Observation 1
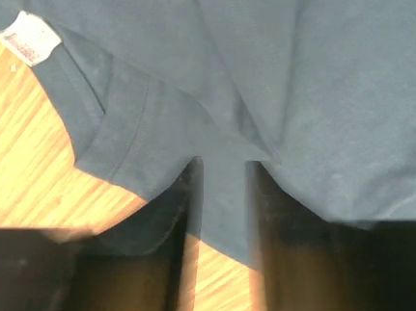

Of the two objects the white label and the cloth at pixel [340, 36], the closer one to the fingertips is the cloth.
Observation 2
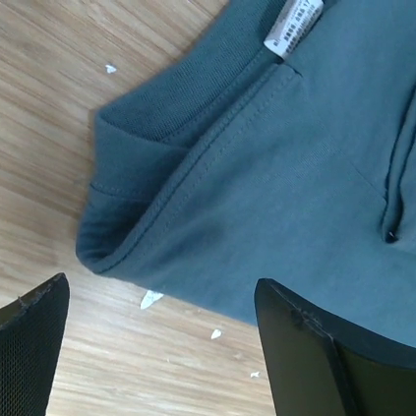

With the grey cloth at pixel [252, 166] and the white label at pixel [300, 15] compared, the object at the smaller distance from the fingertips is the grey cloth.
